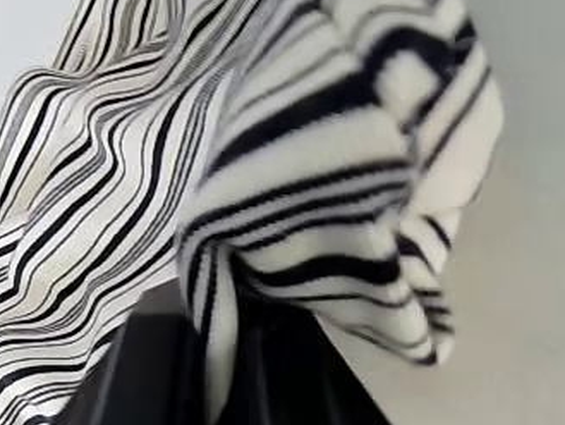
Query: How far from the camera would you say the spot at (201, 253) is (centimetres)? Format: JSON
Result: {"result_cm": 6.7}
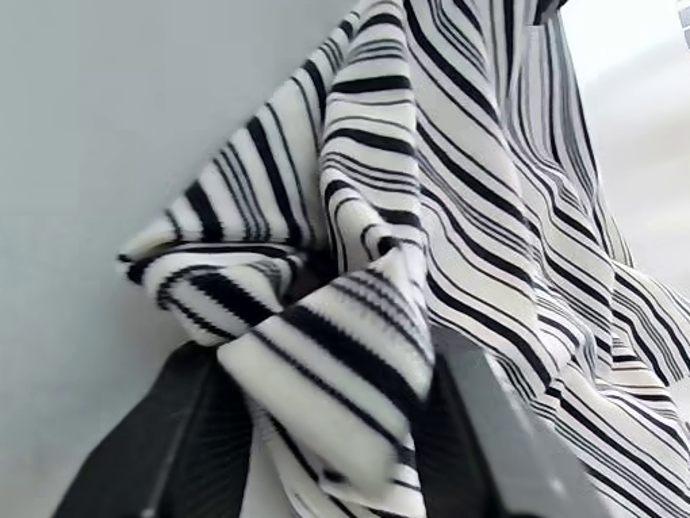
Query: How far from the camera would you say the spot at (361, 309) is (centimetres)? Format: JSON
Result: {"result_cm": 6.5}
